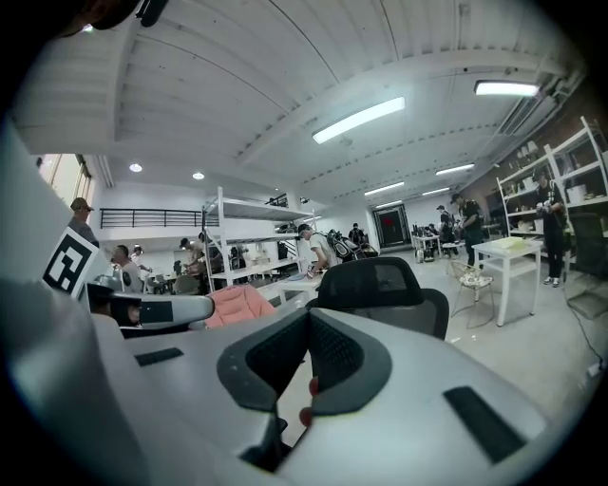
Which of the two, the point at (314, 165) or the point at (286, 145), is further from the camera?
Answer: point at (314, 165)
Which of the two, the point at (242, 159) or the point at (374, 287), is further from the camera?
Answer: point at (242, 159)
Which of the two, the point at (415, 167) or the point at (209, 324), is further from the camera?
Answer: point at (415, 167)
